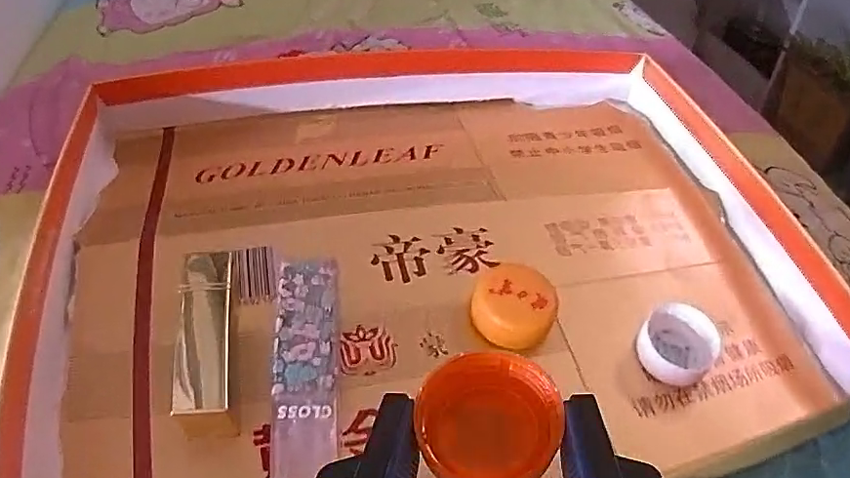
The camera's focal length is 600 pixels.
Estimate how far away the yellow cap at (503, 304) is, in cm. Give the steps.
Physical size ≈ 3.0 cm
Endpoints: (470, 298), (555, 315)
Apparent size = sqrt((555 - 470)^2 + (315 - 298)^2) = 87 px
Depth = focal length * physical size / apparent size = 600 * 3.0 / 87 = 20.7 cm
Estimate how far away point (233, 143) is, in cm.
26.2
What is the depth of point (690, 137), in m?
0.299
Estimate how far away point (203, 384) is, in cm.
15.7
